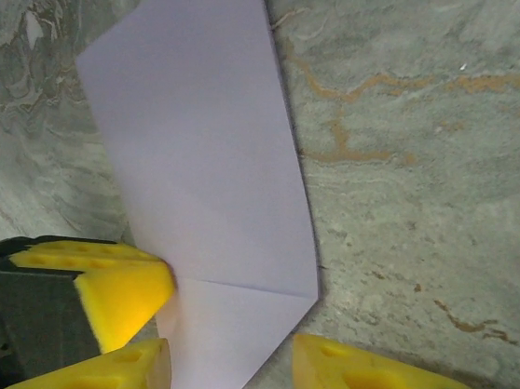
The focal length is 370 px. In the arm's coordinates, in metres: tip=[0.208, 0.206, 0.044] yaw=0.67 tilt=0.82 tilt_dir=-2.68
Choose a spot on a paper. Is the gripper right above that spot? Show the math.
Paper: pixel (182, 80)
Where the gripper would land: (301, 309)
Error right in the picture ≈ -0.050 m
Error up in the picture ≈ 0.070 m
Picture right, in the arm's axes = (cos(yaw), sin(yaw)) = (cos(0.67), sin(0.67)) = (0.784, 0.621)
Picture up, in the arm's axes = (-sin(yaw), cos(yaw)) = (-0.621, 0.784)
Move = error right × picture right + error up × picture up = -0.050 × (0.784, 0.621) + 0.070 × (-0.621, 0.784) = (-0.083, 0.024) m
Goal = tip + move = (0.208, 0.206) + (-0.083, 0.024) = (0.125, 0.230) m
Distance to move = √((-0.083)² + 0.024²) = 0.086 m
Lined up (within 0.02 m)? 0.086 ≥ 0.02, so no
